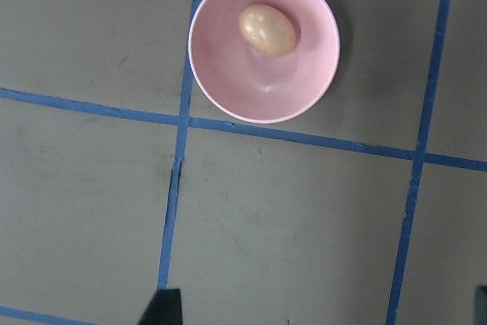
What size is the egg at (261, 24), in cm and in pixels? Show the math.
Actual span ~ 5.9 cm
Endpoints: (243, 9), (291, 50)
Apparent span = sqrt((291 - 243)**2 + (50 - 9)**2) = 63 px
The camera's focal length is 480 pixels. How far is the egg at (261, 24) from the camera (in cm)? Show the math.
Depth = focal length * actual span / apparent span = 480 * 5.9 / 63 = 45.0 cm
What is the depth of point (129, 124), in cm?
49.4
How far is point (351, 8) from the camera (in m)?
0.47
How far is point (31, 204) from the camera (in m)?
0.51
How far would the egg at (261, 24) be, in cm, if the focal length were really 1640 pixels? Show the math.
Depth = focal length * actual span / apparent span = 1640 * 5.9 / 63 = 153.6 cm
